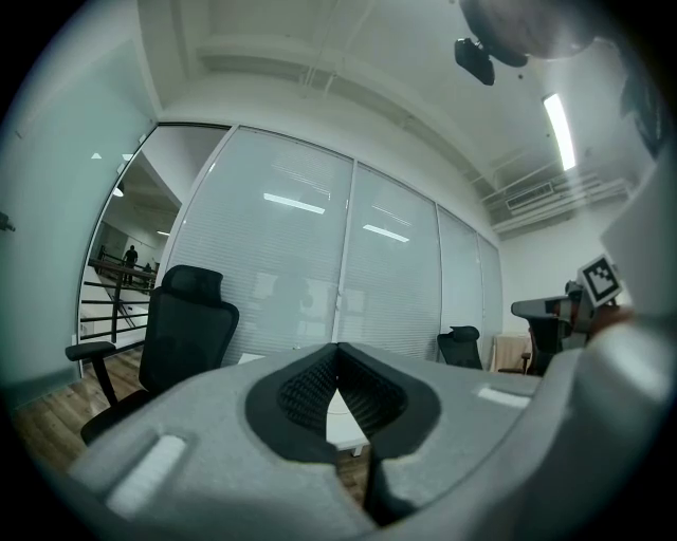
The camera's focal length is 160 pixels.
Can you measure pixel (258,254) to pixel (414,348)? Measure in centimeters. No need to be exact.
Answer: 137cm.
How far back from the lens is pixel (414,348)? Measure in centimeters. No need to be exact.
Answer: 118cm.
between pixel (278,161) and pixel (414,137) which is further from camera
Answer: Pixel (414,137).
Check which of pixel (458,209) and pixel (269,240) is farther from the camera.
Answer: Pixel (458,209).
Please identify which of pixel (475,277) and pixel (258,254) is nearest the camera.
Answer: Pixel (258,254).
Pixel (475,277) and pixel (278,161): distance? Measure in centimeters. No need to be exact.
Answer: 258cm.
